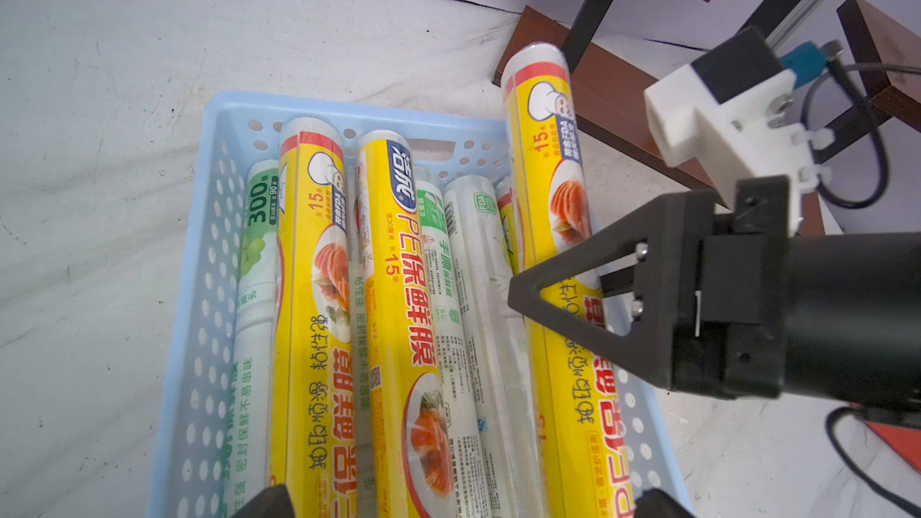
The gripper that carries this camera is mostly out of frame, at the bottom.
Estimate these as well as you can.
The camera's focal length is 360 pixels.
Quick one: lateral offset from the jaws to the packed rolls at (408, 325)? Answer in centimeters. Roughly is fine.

3 cm to the left

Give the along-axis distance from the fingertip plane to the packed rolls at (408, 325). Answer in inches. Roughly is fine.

about 4 in

